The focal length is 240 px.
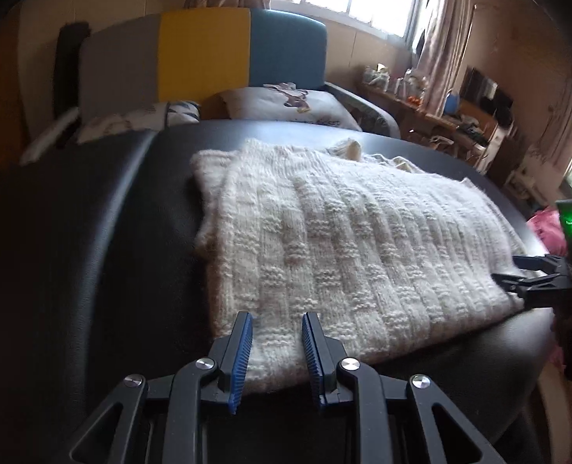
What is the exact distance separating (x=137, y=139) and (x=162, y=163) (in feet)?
0.398

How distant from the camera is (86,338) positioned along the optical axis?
0.356ft

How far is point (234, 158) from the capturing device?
0.231m

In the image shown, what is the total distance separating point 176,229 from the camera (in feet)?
0.631

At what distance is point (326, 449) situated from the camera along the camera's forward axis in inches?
3.58

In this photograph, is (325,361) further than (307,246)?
No

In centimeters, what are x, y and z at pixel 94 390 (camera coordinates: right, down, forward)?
(-12.0, 9.5, 8.7)

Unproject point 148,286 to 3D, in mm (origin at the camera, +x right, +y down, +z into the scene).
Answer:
(-100, 38, 149)

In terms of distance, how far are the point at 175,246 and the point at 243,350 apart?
0.121 metres

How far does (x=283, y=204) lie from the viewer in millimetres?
179

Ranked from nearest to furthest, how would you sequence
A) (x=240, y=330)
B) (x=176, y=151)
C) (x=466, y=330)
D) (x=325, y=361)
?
1. (x=325, y=361)
2. (x=240, y=330)
3. (x=466, y=330)
4. (x=176, y=151)

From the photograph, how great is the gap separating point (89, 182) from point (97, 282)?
17.2cm

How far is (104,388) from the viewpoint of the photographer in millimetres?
90

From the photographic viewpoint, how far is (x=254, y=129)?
377mm

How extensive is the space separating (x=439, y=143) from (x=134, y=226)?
58.25 inches

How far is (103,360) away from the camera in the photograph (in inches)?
4.07

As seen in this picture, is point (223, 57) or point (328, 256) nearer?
point (328, 256)

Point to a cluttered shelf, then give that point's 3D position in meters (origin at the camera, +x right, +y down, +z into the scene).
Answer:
(437,112), at (0.974, -0.799, 1.176)
